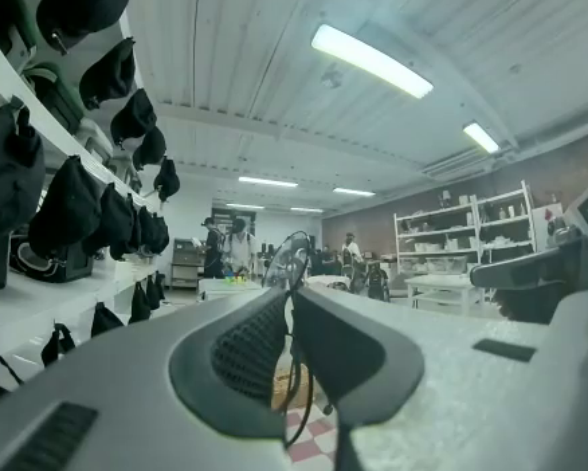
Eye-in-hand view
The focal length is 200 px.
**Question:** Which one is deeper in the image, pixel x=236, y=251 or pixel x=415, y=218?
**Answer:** pixel x=415, y=218

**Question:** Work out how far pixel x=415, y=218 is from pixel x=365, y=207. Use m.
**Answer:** 1.36 m

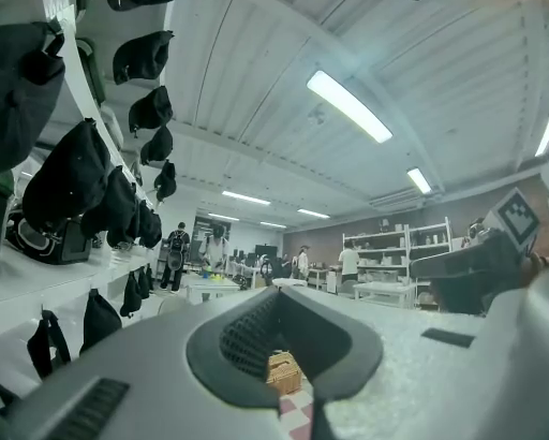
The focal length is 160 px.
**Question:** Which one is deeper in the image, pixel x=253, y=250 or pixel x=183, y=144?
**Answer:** pixel x=253, y=250

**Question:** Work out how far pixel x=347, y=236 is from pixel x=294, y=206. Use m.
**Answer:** 1.98 m

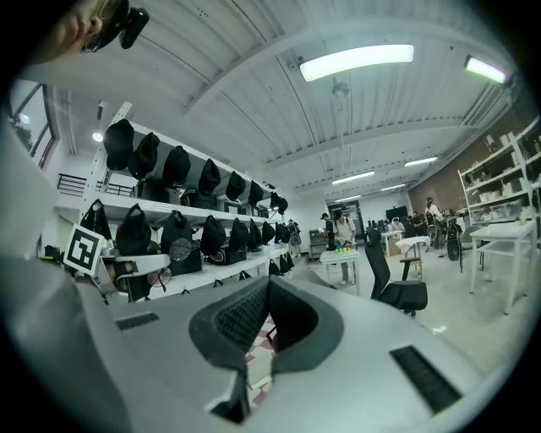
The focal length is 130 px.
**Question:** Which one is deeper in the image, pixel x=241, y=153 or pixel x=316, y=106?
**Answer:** pixel x=241, y=153

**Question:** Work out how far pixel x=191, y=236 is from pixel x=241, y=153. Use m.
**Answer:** 2.23 m

